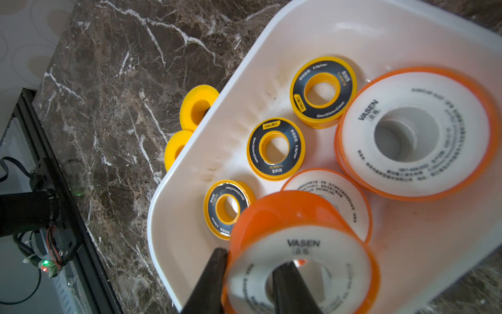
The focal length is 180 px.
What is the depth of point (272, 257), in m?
0.076
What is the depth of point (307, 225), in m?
0.071
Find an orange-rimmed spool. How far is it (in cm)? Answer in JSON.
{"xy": [434, 93], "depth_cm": 9.8}
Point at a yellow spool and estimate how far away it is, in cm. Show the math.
Pixel: (199, 99)
Opposite edges: (181, 126), (209, 85)
Apparent span = sqrt((209 - 181)^2 + (126 - 85)^2) = 50 px
True span ≈ 5.3 cm
Distance = focal length * true span / apparent span = 180 * 5.3 / 50 = 19.1 cm
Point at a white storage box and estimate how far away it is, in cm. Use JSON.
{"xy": [431, 239], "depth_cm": 9.7}
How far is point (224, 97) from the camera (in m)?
0.134
